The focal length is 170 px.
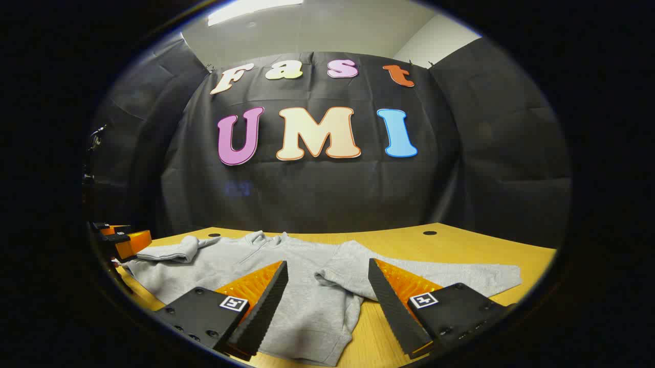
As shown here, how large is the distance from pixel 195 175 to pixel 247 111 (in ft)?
1.602

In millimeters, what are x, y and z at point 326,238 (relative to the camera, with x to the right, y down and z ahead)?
(-8, 220, 608)

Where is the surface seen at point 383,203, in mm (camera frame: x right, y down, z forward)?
(245, 76, 705)

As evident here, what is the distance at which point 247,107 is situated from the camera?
68.6 cm

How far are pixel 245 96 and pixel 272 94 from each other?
163mm

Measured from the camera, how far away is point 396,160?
708mm

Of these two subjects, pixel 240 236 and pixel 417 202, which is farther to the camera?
pixel 417 202

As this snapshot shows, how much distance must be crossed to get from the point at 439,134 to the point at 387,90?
1.332 feet

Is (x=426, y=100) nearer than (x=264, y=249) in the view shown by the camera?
No

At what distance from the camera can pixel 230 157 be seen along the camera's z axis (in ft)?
2.243

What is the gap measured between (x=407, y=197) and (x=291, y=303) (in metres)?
0.690

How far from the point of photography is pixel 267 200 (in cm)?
69.9

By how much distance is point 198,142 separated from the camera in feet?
2.206

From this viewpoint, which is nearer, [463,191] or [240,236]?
[240,236]

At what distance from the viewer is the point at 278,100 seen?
2.289 ft

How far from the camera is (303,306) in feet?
0.594

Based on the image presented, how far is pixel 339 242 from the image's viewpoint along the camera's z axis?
0.563 m

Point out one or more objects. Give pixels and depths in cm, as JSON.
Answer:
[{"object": "table", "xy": [460, 250], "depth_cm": 32.8}, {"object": "sweatshirt", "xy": [304, 300], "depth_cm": 19.8}]
